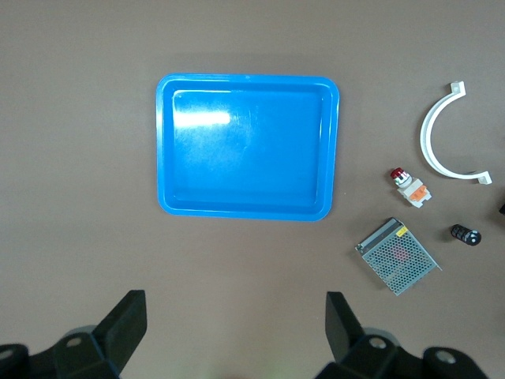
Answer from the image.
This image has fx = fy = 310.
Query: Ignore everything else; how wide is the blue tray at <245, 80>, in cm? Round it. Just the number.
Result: 34
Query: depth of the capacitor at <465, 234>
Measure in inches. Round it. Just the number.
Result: 22
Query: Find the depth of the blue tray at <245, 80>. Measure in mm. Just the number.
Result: 547
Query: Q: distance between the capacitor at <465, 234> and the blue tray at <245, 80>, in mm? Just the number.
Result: 492
